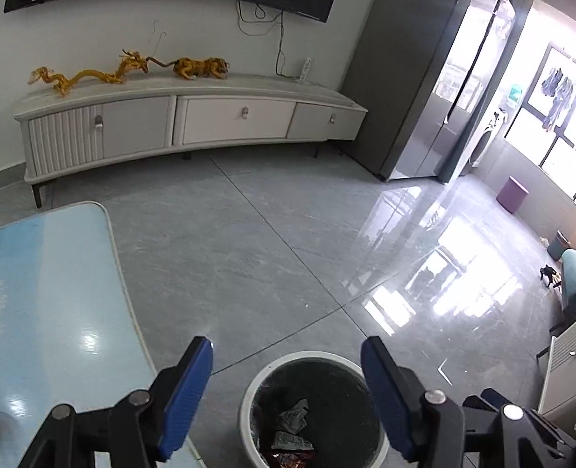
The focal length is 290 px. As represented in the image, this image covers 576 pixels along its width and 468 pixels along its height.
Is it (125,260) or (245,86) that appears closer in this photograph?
(125,260)

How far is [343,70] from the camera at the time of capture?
1720mm

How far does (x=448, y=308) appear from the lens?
3.484ft

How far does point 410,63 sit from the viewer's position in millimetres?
1373

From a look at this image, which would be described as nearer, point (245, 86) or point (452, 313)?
point (452, 313)

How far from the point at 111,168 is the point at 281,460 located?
1.292 meters

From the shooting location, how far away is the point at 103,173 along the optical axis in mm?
1068

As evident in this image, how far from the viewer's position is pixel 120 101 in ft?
2.707

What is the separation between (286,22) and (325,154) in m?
0.902

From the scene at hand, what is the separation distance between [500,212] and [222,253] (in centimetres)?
300.3

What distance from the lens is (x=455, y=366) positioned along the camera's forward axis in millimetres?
836

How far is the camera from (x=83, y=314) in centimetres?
19.6

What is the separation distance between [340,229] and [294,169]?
49.4 centimetres

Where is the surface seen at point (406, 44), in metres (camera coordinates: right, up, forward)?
(0.698, 1.163, 1.344)

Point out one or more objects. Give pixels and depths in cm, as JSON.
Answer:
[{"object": "white round trash bin", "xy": [254, 446], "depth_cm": 30.9}, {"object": "tiled floor", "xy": [273, 250], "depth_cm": 101.3}, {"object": "table", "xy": [49, 306], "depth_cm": 18.7}, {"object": "white TV cabinet", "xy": [179, 124], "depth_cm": 106.8}]

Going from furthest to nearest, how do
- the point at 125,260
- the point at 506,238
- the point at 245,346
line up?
1. the point at 506,238
2. the point at 125,260
3. the point at 245,346

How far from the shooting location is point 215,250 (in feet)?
3.054

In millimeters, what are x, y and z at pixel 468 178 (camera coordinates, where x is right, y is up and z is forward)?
(2202, 747, 2984)
